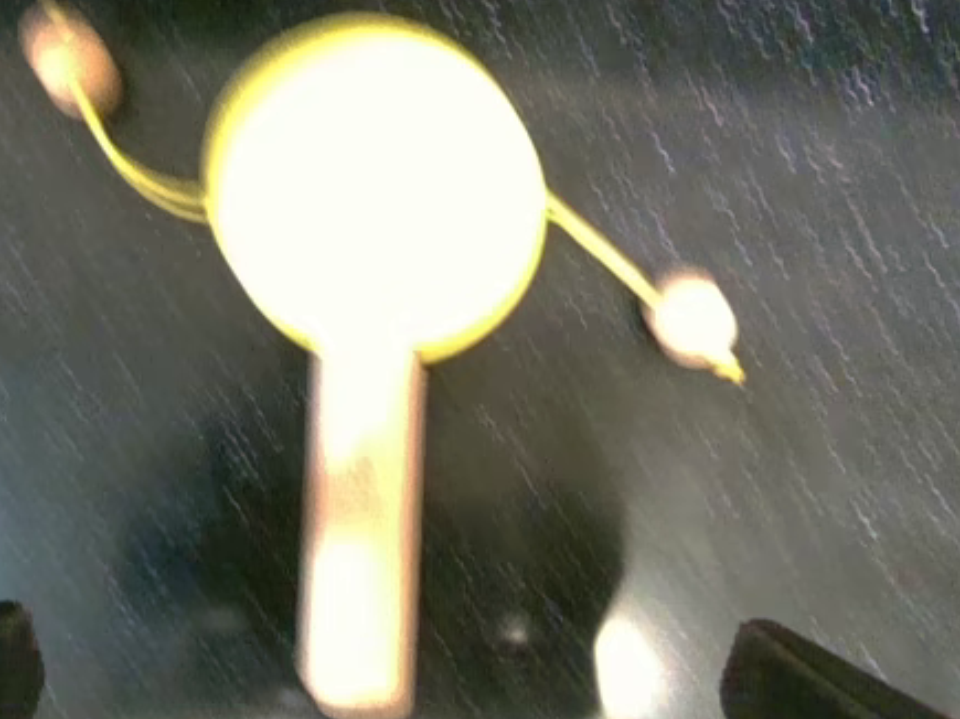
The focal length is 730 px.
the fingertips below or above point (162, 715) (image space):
Above.
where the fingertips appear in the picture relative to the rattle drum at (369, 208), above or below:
Below.
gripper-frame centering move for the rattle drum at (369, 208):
0.3 cm to the left, 4.8 cm up.
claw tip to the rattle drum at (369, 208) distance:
6.0 cm.
